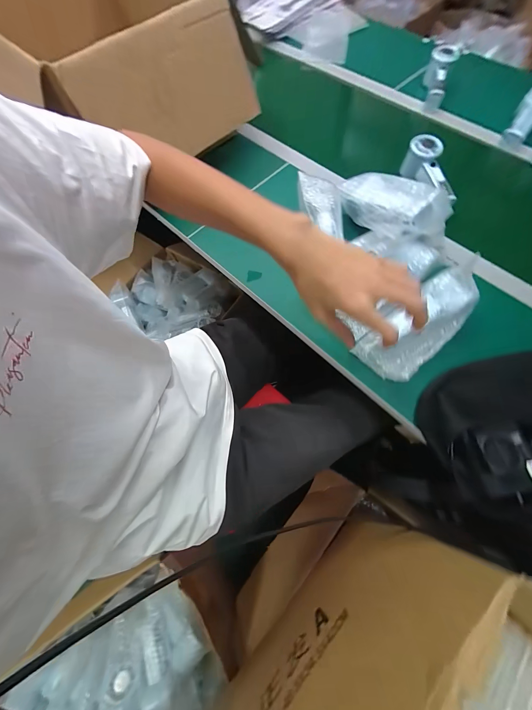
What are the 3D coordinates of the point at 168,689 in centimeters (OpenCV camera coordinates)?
(-20.3, 69.3, 53.1)

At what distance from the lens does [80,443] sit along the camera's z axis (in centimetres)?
26.6

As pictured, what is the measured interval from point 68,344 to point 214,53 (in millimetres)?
542

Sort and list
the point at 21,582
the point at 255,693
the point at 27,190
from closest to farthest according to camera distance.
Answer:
1. the point at 27,190
2. the point at 21,582
3. the point at 255,693

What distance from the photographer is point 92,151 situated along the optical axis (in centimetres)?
23.1

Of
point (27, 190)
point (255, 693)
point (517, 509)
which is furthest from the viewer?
point (255, 693)

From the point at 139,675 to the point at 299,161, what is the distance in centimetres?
115.0

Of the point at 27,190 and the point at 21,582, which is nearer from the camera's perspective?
the point at 27,190

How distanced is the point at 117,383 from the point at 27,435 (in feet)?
0.29

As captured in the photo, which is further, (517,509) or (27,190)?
(517,509)

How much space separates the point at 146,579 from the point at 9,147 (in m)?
0.93

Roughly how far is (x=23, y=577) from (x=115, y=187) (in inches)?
13.85

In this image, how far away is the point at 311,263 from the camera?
26.1cm

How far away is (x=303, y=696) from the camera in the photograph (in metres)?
0.31

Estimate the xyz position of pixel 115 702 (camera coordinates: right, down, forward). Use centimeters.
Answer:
(-29.7, 68.7, 50.6)

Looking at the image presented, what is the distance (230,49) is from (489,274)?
1.986ft

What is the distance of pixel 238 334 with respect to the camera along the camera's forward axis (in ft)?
1.81

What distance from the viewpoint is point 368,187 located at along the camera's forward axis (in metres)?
0.44

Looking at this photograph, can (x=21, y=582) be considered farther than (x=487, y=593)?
No

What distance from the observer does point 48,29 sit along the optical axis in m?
0.82

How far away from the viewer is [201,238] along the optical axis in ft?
1.69

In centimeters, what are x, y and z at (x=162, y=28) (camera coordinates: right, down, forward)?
(-14.9, -46.9, 36.8)

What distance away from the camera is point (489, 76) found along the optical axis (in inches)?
26.41
